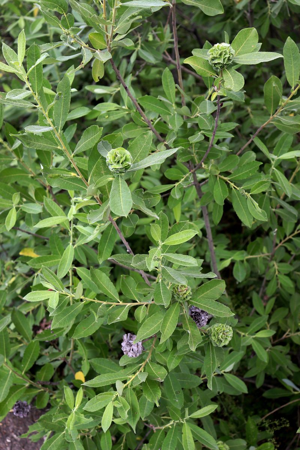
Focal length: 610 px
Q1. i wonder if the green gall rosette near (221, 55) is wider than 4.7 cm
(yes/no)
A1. No

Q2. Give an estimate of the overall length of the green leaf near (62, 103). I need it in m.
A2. Estimated 0.068 m.

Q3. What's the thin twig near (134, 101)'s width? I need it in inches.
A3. About 0.2 in across.

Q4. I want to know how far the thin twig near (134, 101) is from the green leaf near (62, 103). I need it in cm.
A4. It's about 10.9 cm.

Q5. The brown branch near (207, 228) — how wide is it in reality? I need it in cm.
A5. 0.7 cm, roughly.

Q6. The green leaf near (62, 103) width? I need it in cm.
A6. I'd estimate 1.6 cm.

